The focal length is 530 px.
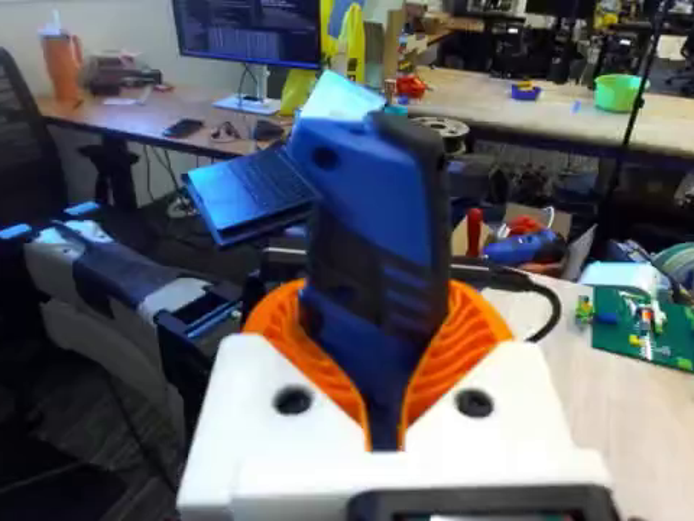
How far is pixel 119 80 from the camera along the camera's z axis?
7.358 feet

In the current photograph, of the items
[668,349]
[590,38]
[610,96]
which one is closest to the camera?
[668,349]

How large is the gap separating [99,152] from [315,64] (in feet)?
2.770

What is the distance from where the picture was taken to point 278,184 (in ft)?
3.810

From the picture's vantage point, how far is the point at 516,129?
2.032 meters

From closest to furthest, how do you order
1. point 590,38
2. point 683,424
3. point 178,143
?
point 683,424 < point 178,143 < point 590,38

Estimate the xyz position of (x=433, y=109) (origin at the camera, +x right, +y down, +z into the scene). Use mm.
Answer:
(356, -626, 2165)

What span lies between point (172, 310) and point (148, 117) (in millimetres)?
1671

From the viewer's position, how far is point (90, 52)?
7.821ft

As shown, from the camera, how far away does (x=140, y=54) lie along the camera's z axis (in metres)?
2.628

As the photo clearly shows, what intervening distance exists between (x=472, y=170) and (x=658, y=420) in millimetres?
2291

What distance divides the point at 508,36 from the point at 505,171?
2.316 ft

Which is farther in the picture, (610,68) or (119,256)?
(610,68)

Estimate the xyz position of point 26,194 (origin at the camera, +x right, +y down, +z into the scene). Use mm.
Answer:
(-1140, -236, 1928)

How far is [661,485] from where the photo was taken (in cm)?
51.8

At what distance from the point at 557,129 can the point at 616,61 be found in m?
0.974

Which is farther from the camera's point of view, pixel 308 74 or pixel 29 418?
pixel 308 74

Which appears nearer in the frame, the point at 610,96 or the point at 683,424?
the point at 683,424

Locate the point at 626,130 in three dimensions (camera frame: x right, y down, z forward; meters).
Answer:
(1.009, -0.467, 1.860)

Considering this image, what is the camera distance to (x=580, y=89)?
8.619 ft

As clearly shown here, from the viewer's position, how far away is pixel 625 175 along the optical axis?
2.397 m

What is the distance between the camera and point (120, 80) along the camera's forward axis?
2.246m

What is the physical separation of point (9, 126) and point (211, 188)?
119.0 centimetres
